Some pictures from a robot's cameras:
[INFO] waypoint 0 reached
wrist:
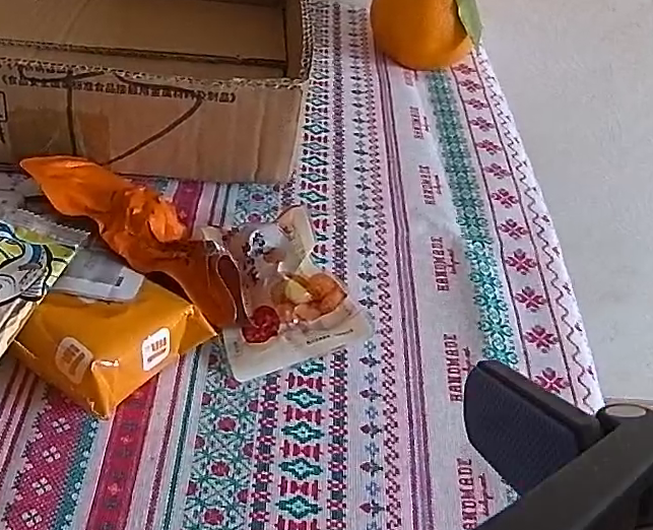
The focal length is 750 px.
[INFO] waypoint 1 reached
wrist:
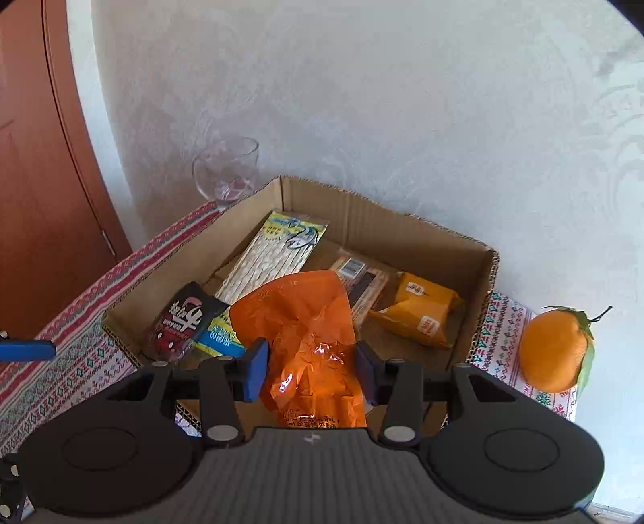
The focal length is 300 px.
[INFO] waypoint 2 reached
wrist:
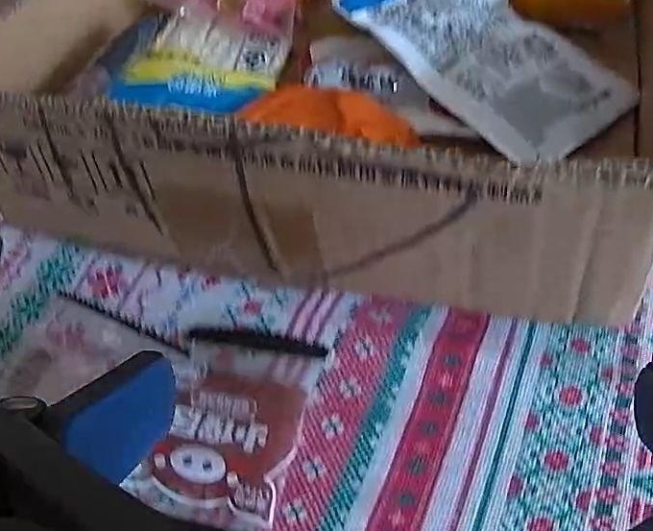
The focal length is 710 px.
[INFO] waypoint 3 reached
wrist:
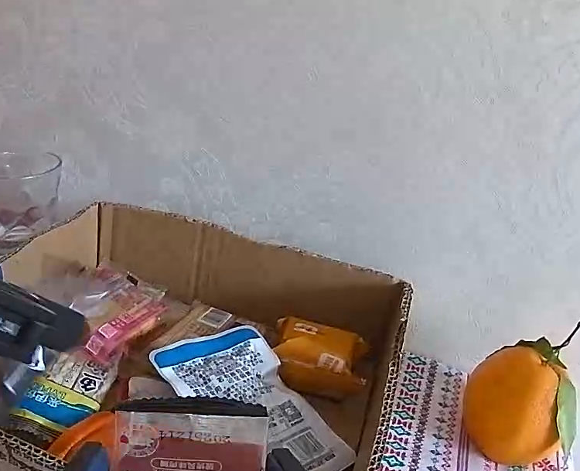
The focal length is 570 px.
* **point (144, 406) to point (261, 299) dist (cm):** 28.9
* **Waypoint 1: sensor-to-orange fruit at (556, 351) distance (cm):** 19.3
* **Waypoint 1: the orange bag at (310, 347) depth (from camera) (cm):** 13.5
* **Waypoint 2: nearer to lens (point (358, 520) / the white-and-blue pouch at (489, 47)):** point (358, 520)
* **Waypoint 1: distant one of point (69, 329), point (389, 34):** point (69, 329)
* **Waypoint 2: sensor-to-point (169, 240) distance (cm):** 24.1
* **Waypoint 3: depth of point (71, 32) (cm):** 46.1
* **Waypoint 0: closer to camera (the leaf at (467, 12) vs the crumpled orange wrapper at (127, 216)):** crumpled orange wrapper
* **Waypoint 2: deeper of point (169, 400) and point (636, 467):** point (636, 467)
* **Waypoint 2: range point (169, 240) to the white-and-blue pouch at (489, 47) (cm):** 14.5
